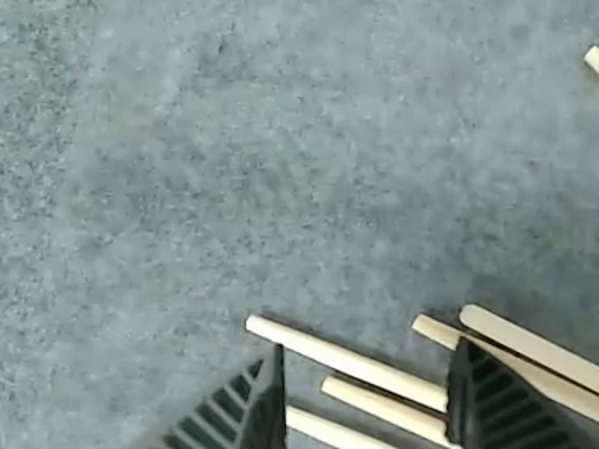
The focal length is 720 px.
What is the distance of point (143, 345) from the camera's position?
19.7 cm

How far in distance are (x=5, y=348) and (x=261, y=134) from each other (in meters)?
0.094

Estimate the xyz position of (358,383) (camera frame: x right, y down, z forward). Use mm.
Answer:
(15, 41, 182)

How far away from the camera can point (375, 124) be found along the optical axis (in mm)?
193

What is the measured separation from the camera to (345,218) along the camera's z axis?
0.191 m

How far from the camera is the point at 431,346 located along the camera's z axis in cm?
18.0

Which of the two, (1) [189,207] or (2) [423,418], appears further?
(1) [189,207]

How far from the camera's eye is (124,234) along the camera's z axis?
0.204m

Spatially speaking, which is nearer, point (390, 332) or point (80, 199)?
point (390, 332)

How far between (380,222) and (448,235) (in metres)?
0.018

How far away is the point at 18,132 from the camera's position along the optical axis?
0.217 meters

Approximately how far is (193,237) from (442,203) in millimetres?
69

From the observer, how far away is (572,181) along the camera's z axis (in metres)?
0.179

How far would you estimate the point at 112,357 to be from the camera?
0.199 meters

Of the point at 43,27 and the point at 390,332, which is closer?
the point at 390,332

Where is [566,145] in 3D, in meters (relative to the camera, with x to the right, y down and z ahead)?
(0.068, -0.020, 0.181)

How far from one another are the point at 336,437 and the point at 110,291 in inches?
2.94

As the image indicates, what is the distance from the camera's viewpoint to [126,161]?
20.8 cm

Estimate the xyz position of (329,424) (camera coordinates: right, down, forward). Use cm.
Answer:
(0.8, 5.1, 17.9)

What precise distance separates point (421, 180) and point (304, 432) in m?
0.072

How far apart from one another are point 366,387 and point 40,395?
0.299 ft
